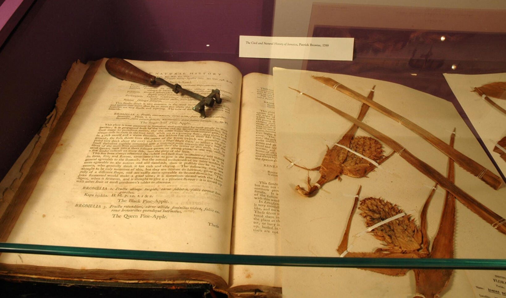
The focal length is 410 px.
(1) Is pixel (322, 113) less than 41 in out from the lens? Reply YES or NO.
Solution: YES.
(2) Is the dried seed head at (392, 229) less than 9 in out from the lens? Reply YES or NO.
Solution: NO.
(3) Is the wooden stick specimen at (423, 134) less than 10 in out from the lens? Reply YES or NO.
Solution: NO.
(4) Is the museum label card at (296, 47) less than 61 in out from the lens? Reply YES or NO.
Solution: YES.
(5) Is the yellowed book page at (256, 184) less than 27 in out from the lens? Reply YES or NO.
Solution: YES.
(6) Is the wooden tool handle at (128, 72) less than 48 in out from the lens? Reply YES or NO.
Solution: YES.
